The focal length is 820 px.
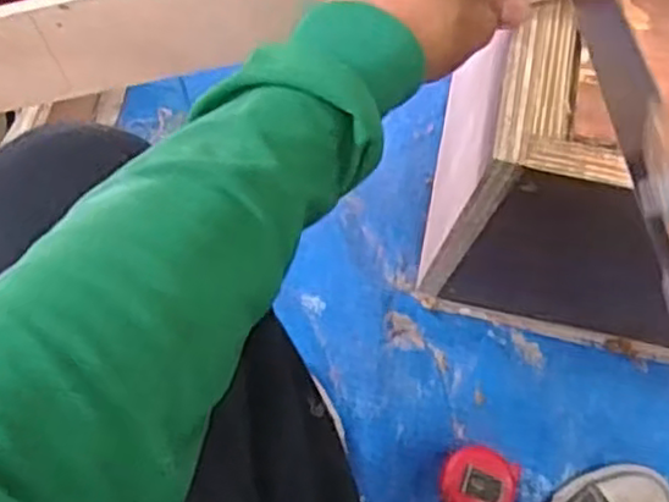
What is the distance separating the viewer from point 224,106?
0.340 m

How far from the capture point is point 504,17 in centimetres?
46.1

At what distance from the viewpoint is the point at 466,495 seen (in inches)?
27.62

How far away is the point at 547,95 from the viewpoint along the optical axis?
466mm

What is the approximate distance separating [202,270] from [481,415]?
0.507m

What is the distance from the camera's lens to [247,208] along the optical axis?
0.308m

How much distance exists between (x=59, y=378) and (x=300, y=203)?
118mm

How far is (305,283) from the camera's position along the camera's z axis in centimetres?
76.5

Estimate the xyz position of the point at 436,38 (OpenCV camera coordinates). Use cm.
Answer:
(4.8, -10.0, 37.7)

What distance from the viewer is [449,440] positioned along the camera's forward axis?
28.85 inches

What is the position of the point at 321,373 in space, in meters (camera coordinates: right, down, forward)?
(-0.012, 0.109, 0.749)

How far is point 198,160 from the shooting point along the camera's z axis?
1.022 ft

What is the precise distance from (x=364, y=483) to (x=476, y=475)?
95 mm

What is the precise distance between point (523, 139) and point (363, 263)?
31.4 cm

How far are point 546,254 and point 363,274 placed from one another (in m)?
0.163

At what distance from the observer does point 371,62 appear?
0.352 m

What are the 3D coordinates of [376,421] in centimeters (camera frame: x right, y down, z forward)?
(3.6, 14.7, 72.5)
